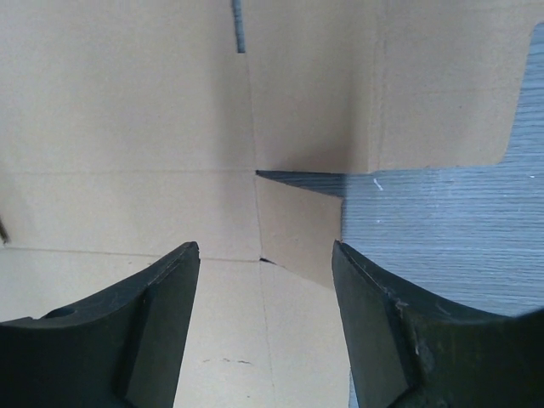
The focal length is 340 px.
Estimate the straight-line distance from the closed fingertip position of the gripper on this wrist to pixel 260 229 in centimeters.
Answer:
6.0

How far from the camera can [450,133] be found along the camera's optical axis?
0.16 meters

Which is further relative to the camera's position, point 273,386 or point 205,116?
point 273,386

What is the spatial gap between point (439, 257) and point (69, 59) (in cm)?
24.0

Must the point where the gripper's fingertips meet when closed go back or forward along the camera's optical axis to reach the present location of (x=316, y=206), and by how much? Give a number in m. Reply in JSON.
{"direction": "forward", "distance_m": 0.046}

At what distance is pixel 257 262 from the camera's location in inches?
8.67

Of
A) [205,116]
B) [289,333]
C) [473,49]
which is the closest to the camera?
[473,49]

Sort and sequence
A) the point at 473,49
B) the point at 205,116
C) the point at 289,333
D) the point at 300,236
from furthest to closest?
the point at 289,333 → the point at 300,236 → the point at 205,116 → the point at 473,49

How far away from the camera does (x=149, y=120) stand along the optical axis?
0.633ft

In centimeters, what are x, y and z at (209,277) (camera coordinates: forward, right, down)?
(23.4, -4.1, 4.9)

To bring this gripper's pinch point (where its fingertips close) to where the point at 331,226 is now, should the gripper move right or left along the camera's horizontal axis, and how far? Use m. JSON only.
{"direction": "right", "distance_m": 0.040}

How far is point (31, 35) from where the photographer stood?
0.19 m

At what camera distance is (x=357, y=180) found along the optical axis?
18.3 centimetres

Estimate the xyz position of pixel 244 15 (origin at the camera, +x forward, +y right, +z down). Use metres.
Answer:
(0.160, -0.011, -0.093)

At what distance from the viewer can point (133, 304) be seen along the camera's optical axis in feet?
0.27

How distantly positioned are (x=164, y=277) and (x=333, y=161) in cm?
11.3

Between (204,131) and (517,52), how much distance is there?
0.15m

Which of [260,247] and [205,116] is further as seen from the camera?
[260,247]

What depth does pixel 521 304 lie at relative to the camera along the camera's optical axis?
195 mm

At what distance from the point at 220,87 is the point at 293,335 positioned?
175 mm

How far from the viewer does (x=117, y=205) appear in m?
0.22

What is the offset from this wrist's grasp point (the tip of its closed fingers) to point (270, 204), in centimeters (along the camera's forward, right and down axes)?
(5.1, 0.4, -2.0)

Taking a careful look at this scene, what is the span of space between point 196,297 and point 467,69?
214mm

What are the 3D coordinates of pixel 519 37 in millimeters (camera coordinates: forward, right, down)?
(142, 108, -73)

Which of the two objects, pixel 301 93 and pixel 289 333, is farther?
pixel 289 333

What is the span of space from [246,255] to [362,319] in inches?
4.88

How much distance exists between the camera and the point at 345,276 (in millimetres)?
125
